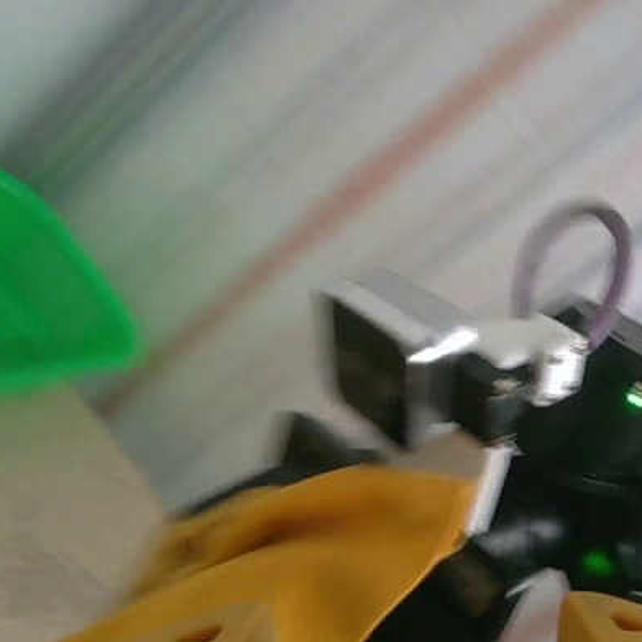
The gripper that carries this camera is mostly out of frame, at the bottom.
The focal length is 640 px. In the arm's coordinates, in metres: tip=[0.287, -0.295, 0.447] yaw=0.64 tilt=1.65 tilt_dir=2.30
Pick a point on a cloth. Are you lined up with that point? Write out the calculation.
Cloth: at (330, 549)
Spot straight below the gripper: left of the image
Error right in the image ≈ 0.011 m
Error up in the image ≈ 0.068 m
Image right, in the arm's axes = (cos(yaw), sin(yaw)) = (cos(0.64), sin(0.64)) = (0.802, 0.597)
Image up, in the arm's axes = (-sin(yaw), cos(yaw)) = (-0.597, 0.802)
Move = error right · image right + error up · image up = 0.011 · (0.802, 0.597) + 0.068 · (-0.597, 0.802) = (-0.032, 0.061) m
Target = tip + move = (0.287, -0.295) + (-0.032, 0.061) = (0.255, -0.234) m
Length of the move = √((-0.032)² + 0.061²) = 0.069 m
Lined up (within 0.02 m)? 0.069 ≥ 0.02, so no
